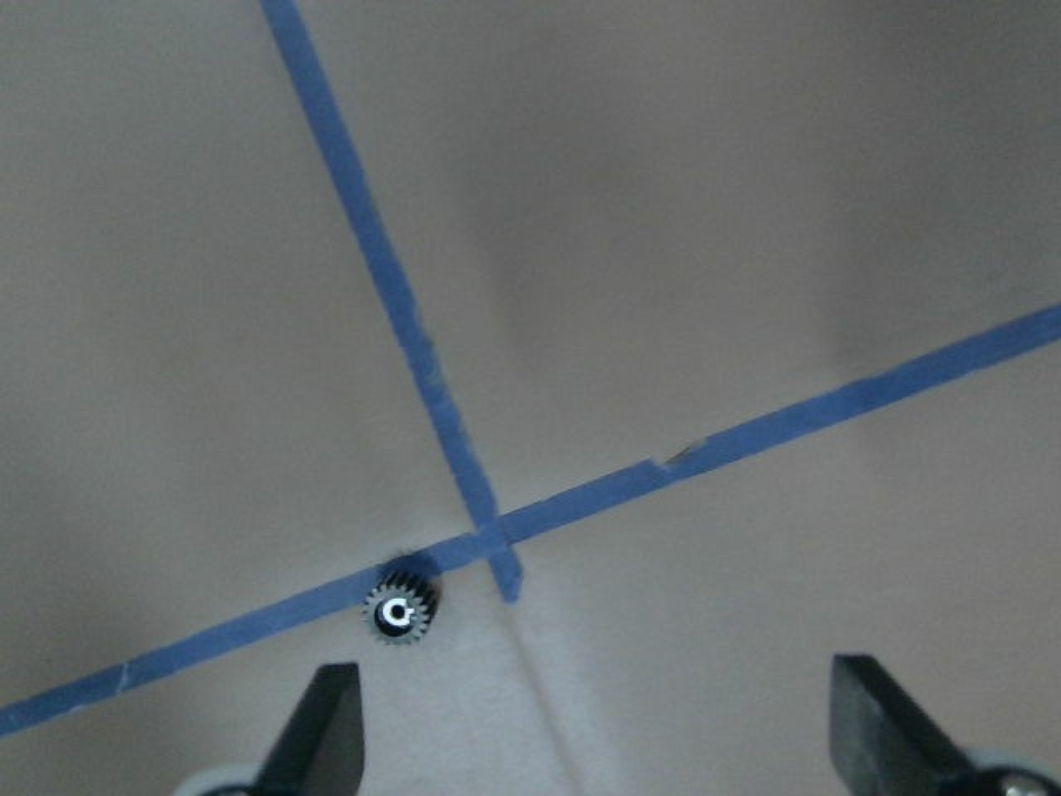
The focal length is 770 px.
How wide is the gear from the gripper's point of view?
0.027 metres.
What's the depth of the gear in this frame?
0.275 metres.
